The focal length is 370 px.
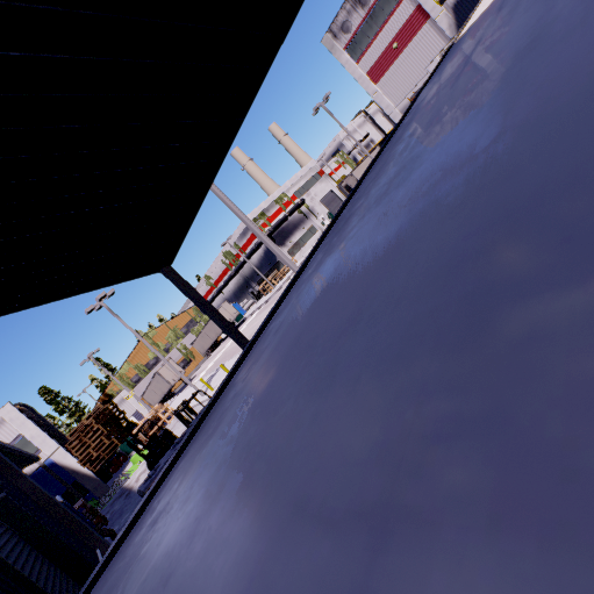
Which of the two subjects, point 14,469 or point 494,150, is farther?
point 14,469

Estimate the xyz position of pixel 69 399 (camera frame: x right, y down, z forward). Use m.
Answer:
(-32.70, 14.71, 50.65)

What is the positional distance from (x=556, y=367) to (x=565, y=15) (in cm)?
161

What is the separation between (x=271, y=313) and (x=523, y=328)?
161 centimetres

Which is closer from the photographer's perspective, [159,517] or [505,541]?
[505,541]

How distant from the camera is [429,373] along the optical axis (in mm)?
579

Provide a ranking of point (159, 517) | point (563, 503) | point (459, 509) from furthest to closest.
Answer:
point (159, 517)
point (459, 509)
point (563, 503)

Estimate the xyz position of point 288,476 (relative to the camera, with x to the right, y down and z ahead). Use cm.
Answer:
(-2, 34, 70)

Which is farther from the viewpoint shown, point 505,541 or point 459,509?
point 459,509

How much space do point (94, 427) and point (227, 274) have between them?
55.8 meters

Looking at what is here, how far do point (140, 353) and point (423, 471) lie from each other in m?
65.4

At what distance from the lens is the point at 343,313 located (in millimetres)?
1110

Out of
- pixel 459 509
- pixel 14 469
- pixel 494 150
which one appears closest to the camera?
pixel 459 509

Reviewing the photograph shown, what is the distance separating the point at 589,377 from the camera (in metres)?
0.38

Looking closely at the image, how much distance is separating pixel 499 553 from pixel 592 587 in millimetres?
70

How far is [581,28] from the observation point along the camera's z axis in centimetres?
117

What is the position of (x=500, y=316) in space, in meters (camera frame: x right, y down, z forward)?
(0.28, 0.03, 0.54)

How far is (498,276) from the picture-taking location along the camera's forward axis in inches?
24.4

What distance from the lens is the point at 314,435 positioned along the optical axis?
0.73m

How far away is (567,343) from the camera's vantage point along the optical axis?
0.42 m

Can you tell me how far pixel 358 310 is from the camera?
102 cm

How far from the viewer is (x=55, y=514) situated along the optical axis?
22.6 feet

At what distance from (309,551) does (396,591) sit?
6.7 inches
